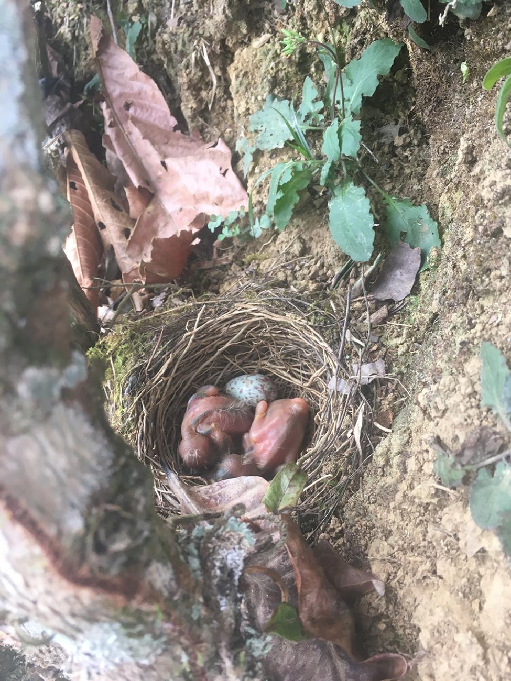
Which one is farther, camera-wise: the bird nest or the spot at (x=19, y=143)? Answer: The bird nest
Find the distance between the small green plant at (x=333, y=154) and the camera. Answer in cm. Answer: 31.3 cm
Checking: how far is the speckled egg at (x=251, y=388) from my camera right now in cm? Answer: 37.3 cm
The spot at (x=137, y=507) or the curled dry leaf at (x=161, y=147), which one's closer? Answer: The spot at (x=137, y=507)
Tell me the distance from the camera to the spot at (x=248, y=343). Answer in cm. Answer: 38.5 cm
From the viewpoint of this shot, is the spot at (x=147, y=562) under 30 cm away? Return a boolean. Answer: True
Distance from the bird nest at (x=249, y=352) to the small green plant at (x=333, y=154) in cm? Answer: 12.2 cm
